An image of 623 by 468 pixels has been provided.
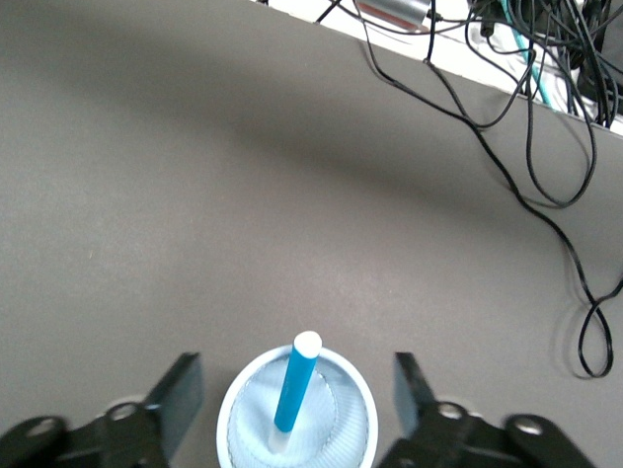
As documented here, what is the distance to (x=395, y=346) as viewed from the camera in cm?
33.3

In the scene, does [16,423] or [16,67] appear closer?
[16,423]

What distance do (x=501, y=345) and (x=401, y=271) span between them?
114 millimetres

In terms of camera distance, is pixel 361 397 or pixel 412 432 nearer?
pixel 412 432

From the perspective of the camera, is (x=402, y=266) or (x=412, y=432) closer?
(x=412, y=432)

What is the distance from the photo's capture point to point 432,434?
99 mm

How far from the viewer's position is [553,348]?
35.6cm

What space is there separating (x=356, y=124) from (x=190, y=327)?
0.263 metres

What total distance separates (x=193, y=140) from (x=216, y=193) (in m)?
0.061

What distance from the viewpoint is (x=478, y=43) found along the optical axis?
49.3 centimetres

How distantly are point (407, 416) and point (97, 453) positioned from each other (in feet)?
0.305

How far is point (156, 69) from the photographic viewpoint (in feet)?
1.288

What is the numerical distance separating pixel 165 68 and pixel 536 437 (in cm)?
42.8

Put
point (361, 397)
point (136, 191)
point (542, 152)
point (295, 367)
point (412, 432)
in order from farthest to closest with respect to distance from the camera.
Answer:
point (542, 152)
point (136, 191)
point (361, 397)
point (295, 367)
point (412, 432)

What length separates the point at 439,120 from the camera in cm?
43.3

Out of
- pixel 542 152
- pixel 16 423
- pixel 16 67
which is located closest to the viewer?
pixel 16 423

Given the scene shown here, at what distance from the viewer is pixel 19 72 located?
1.199 feet

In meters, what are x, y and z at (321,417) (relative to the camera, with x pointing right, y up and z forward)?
(0.008, -0.141, 0.291)

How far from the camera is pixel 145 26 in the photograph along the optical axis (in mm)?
410

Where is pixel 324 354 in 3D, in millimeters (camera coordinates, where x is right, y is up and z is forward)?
(8, -73, 230)

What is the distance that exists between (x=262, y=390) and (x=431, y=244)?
208mm

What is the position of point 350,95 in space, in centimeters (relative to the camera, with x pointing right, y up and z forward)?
(4.4, 15.4, 42.4)

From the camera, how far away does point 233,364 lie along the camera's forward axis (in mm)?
306
